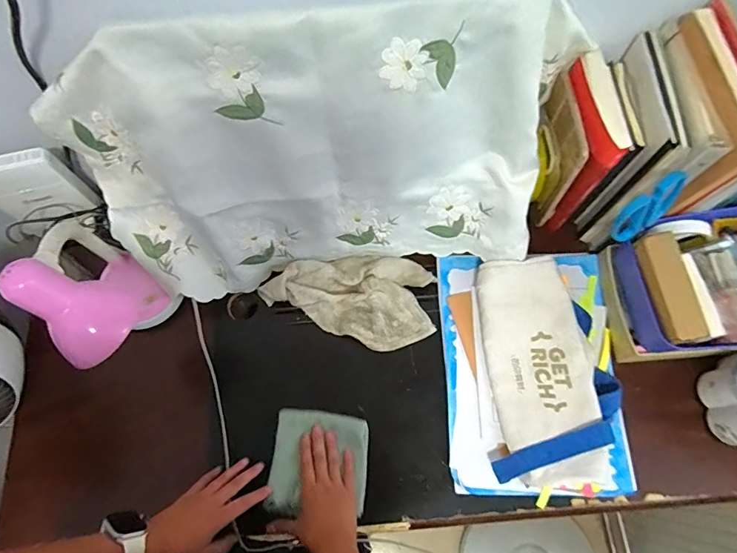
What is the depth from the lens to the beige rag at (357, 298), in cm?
72.8
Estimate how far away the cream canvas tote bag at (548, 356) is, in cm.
66.6
